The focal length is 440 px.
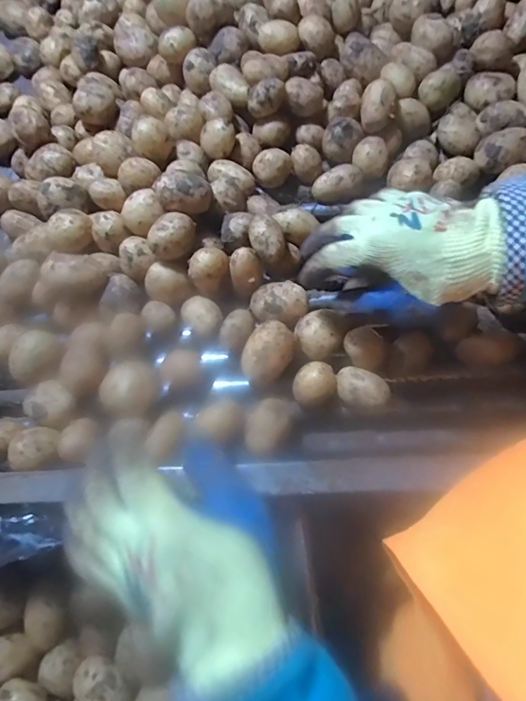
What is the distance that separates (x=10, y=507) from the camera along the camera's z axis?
0.366 metres

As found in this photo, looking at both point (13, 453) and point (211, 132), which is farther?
point (211, 132)

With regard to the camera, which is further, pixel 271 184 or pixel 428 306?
pixel 271 184

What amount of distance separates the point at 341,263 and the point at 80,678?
462mm

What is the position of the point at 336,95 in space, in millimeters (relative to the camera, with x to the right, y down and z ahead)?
(89, -309, 532)

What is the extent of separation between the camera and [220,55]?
1.765ft

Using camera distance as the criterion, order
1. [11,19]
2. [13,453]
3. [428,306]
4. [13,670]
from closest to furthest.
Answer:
[428,306] → [13,453] → [13,670] → [11,19]

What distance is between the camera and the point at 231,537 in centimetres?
26.2

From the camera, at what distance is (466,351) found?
42.4 cm

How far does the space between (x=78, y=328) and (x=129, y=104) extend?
1.031 ft

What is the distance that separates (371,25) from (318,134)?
19.5cm

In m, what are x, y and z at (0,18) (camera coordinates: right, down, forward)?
(-0.401, -0.508, 0.671)

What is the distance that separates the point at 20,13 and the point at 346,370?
739 mm

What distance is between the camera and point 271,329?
0.413 meters

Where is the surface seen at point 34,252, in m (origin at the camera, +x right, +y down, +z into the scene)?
(-0.255, -0.109, 0.491)

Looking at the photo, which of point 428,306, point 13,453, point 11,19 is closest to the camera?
point 428,306

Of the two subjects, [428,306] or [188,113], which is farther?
[188,113]

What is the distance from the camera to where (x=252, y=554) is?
0.258 meters

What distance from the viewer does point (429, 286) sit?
1.005 feet

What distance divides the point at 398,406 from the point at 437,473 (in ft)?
0.261

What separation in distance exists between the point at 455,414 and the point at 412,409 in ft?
0.131

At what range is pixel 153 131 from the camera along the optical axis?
477mm

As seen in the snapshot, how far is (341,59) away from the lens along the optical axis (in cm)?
54.7
